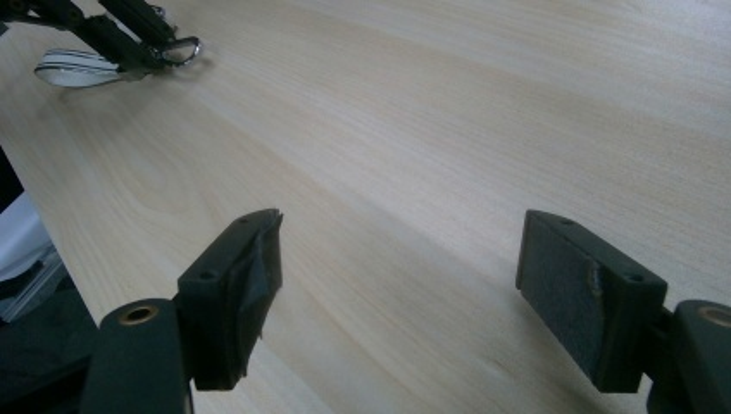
If I'm looking through this camera, how far away is the clip at (78, 68)?
(a) 0.402 m (b) 0.251 m
Answer:
(b)
Estimate how far the spot at (326, 123) lies from the bare desk at (449, 111) in the physical scene.
(a) 0.056 m (b) 0.092 m
Answer:
(a)
Can you tell how far the bare desk at (449, 111) is from the camera?
(a) 0.082 m (b) 0.154 m
Answer:
(b)
